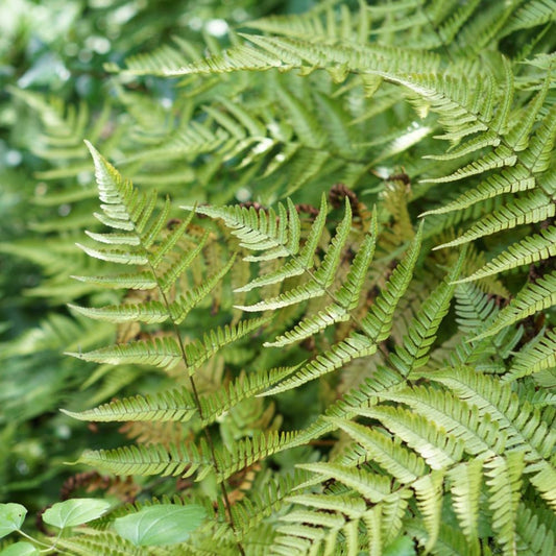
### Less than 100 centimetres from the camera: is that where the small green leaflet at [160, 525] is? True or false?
true

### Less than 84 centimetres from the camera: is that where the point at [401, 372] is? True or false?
true

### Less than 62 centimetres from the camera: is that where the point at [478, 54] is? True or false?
false

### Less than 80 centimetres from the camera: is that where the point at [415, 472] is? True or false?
true

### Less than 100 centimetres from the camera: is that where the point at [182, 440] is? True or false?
true

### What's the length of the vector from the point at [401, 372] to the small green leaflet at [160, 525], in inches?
8.1 inches

